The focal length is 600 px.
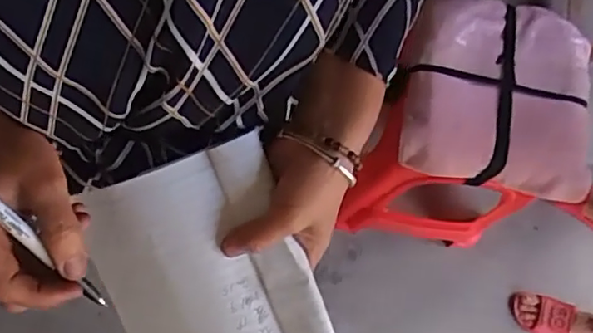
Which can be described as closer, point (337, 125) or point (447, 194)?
point (337, 125)

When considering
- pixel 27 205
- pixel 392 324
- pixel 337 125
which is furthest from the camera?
pixel 392 324

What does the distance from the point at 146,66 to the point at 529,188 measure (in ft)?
2.880

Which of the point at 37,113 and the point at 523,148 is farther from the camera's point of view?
the point at 523,148

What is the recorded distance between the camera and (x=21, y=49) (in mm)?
306

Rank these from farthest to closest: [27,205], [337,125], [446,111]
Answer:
[446,111] > [337,125] > [27,205]

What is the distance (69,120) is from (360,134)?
19.2 cm

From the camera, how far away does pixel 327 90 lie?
427mm

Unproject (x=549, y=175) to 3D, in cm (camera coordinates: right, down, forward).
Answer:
(42.8, 1.7, 105.7)

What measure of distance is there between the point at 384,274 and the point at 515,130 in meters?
0.577

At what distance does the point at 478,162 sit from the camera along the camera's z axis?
1032 mm

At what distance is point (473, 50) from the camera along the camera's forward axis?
108.5 cm

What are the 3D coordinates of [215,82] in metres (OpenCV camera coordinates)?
(-0.047, -0.049, 0.349)

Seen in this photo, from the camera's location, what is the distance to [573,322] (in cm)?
141.5

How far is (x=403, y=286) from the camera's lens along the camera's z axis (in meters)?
1.509

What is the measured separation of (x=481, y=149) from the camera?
1036mm

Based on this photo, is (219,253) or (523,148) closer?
(219,253)

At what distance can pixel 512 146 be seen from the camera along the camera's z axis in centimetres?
105.2

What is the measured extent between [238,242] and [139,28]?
0.563ft

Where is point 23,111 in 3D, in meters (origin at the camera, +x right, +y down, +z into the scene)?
(-0.159, -0.032, 0.341)

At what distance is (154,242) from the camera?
43.7 cm

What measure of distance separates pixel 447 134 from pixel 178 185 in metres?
0.688

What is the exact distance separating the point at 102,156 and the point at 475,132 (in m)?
0.755
